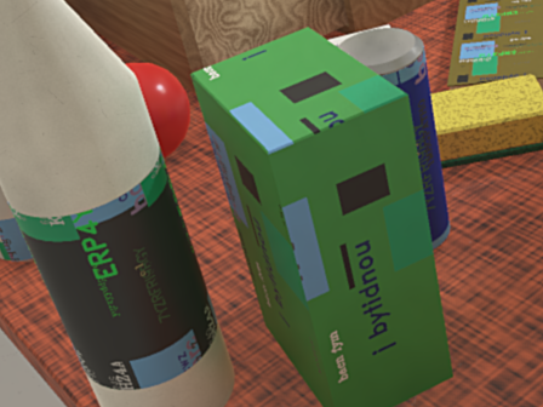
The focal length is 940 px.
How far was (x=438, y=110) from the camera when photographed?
65.2cm

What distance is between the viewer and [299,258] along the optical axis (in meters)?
0.413

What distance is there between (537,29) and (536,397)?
37.4 cm

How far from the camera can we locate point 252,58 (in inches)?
18.03

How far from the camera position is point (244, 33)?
0.799 meters

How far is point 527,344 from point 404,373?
7.3 cm

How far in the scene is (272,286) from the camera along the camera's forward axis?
487 mm

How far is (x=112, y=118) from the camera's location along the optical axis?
0.403 m

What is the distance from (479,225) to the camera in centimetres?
58.8

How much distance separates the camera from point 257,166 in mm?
408

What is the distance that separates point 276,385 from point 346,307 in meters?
0.096

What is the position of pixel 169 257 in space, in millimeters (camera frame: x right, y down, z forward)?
(-49, 26, 449)

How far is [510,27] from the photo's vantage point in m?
0.762

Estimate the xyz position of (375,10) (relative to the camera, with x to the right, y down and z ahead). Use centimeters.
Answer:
(9.3, -17.4, 84.4)

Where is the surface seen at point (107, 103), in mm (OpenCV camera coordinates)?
(-71, -43, 402)
